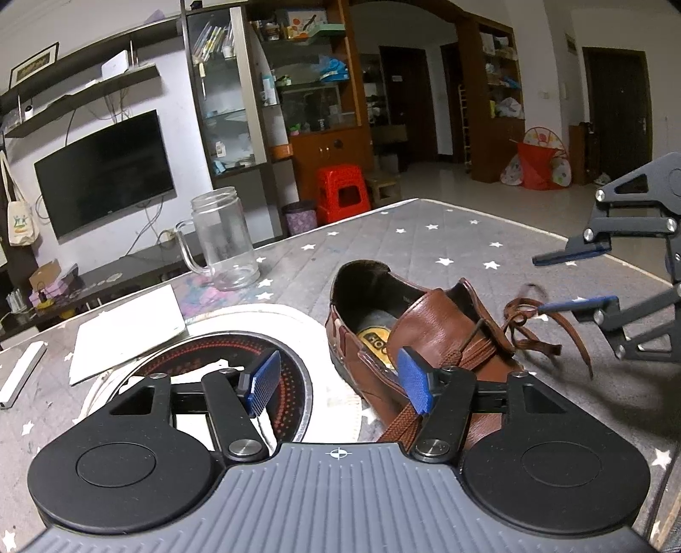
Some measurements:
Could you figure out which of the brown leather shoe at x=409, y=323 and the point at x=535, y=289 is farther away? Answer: Out of the brown leather shoe at x=409, y=323 and the point at x=535, y=289, the one further from the camera is the point at x=535, y=289.
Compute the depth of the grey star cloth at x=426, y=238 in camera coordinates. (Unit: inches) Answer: The distance between the lens and the grey star cloth at x=426, y=238 is 20.0 inches.
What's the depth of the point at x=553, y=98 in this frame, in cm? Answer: The point at x=553, y=98 sits 265.6 centimetres from the camera.
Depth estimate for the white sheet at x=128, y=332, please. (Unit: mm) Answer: From where the picture was taken, the white sheet at x=128, y=332 is about 370 millimetres away.
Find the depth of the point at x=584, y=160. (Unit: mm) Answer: Seen from the camera, the point at x=584, y=160 lies at a depth of 2868 millimetres.
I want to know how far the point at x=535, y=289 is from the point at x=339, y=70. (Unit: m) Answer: Straight-line distance, the point at x=535, y=289 to the point at x=339, y=70: 2.555 metres.
